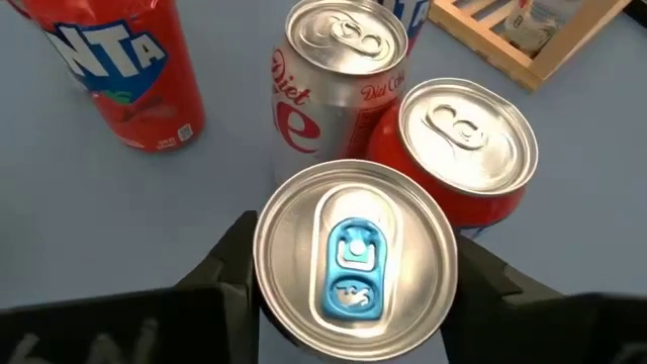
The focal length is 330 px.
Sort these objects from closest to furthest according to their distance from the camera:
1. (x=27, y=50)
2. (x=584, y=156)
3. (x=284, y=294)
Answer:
(x=284, y=294)
(x=27, y=50)
(x=584, y=156)

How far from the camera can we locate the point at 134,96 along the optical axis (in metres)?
0.186

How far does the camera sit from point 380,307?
7.7 centimetres

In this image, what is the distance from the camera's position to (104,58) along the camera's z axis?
0.525ft

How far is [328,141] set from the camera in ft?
0.503

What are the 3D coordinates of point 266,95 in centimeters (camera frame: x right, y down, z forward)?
(-4.9, -6.8, 26.4)

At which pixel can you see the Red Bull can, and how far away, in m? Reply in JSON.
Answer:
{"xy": [353, 262], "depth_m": 0.081}

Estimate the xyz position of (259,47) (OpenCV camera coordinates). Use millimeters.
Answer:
(-60, -118, 289)

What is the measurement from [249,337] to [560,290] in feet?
0.775

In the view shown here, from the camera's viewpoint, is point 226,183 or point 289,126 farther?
point 226,183

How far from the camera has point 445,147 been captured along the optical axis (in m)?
0.116

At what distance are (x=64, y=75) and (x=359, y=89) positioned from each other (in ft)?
0.792

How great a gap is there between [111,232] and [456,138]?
19.8 cm

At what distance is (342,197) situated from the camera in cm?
8.9

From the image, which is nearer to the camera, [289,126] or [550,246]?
[289,126]

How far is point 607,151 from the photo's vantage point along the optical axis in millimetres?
292

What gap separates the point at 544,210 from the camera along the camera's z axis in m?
0.251

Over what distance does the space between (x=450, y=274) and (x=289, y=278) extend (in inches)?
1.55
